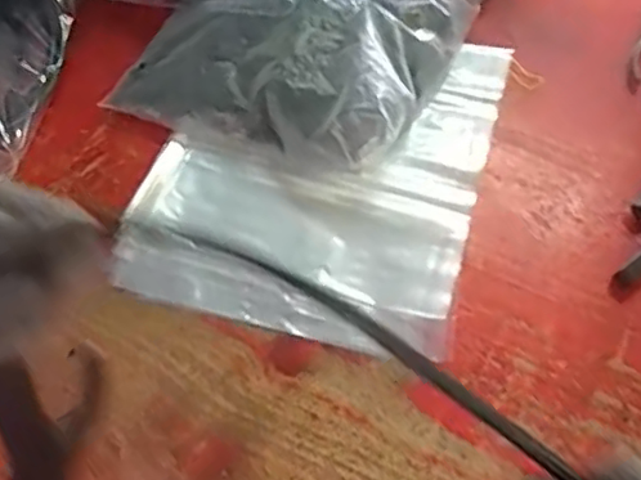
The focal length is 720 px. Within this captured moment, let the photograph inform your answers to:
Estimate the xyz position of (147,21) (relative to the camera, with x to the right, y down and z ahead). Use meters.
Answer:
(-0.178, -0.224, 0.703)

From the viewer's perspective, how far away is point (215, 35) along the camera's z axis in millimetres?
668

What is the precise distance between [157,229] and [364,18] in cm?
26.4

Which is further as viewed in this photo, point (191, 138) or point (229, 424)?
point (191, 138)

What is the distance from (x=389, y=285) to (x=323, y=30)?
239mm

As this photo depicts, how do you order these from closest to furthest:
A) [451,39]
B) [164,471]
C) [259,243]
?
[164,471] → [259,243] → [451,39]

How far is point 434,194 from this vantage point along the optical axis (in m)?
0.63

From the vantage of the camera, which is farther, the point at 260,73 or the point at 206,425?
the point at 260,73

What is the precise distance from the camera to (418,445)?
53.0cm

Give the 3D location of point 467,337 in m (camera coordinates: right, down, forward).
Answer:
(0.111, 0.073, 0.570)

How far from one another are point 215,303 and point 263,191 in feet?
0.37

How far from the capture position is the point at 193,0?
69.9cm

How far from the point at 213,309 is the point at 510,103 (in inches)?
13.42

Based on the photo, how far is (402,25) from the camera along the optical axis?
2.191ft

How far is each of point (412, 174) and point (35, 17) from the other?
0.42m

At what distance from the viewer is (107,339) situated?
0.55 meters

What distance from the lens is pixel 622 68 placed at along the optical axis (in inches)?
27.76

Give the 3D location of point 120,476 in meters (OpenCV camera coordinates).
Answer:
(-0.144, 0.167, 0.514)

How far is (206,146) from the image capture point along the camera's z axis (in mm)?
644

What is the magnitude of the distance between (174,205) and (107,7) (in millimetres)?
247

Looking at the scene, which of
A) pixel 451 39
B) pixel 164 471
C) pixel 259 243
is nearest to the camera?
pixel 164 471

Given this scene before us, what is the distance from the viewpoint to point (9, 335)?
12.44 inches

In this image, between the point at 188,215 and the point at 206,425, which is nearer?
the point at 206,425
